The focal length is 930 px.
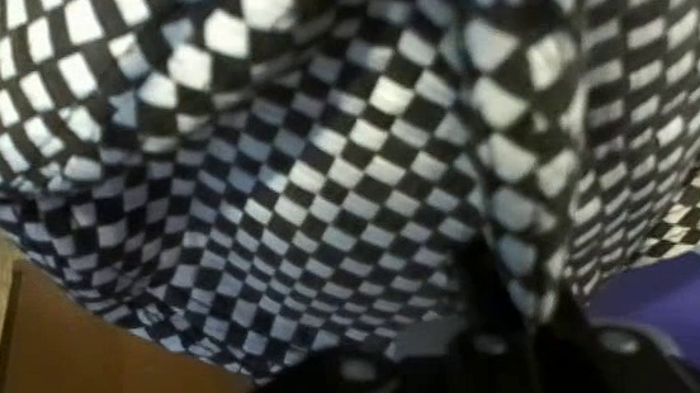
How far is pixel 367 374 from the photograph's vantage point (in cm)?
11.9

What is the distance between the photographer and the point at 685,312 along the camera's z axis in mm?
490

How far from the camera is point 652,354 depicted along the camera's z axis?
0.126 metres

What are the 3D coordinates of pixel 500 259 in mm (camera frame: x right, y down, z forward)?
(21, 9, 130)

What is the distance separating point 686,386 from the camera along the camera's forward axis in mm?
117

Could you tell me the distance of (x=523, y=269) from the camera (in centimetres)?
12.7

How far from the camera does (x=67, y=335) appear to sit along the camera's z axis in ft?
3.885

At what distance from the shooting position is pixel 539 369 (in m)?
0.139

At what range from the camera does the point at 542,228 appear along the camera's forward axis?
0.120 metres

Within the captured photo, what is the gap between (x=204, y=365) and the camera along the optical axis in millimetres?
1091
